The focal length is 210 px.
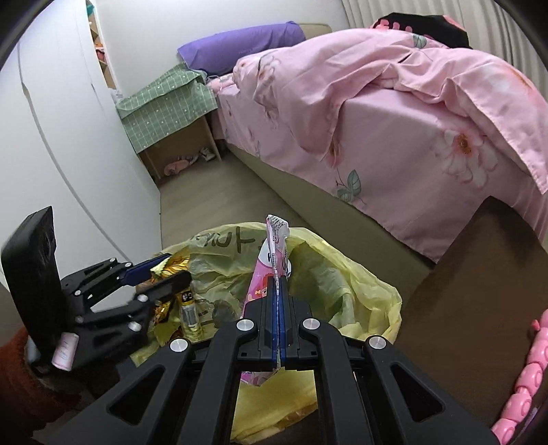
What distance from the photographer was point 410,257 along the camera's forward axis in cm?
37.0

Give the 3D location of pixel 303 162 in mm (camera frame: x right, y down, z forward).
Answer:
(89, -208, 619)

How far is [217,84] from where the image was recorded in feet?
3.716

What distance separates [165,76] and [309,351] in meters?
1.957

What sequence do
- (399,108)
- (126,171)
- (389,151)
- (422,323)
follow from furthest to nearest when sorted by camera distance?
1. (126,171)
2. (389,151)
3. (399,108)
4. (422,323)

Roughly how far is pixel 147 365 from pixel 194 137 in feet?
6.296

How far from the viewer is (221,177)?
4.605ft

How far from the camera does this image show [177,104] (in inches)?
46.53

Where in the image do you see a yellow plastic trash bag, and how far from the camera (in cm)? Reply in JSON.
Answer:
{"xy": [360, 287], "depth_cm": 16.3}

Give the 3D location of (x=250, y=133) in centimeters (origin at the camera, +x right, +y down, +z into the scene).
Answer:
(-11.2, -46.6, 94.0)

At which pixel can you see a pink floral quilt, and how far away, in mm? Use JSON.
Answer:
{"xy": [394, 112], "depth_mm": 259}

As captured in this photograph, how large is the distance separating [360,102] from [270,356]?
0.404 m

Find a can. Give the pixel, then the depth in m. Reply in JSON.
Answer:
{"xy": [190, 315], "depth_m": 0.179}

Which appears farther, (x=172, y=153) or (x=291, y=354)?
(x=172, y=153)

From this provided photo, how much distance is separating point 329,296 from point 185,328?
140 millimetres

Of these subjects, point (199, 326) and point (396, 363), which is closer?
point (396, 363)

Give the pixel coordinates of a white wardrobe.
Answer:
(51, 137)

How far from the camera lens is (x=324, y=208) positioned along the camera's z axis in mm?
655

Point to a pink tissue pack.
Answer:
(270,261)

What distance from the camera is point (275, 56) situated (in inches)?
14.13

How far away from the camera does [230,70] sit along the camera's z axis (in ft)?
4.336

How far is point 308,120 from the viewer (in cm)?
38.4

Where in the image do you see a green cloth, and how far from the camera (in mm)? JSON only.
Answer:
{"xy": [168, 106], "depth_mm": 1162}
